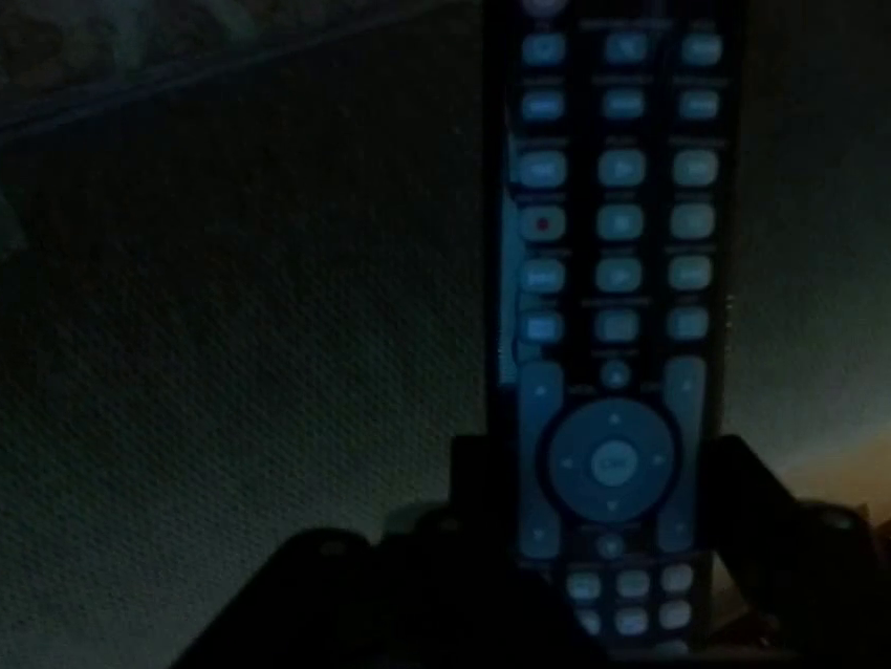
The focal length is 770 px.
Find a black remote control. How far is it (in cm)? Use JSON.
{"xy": [611, 71], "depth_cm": 13.6}
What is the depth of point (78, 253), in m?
0.226
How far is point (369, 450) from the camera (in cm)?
23.7
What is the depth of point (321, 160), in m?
0.236
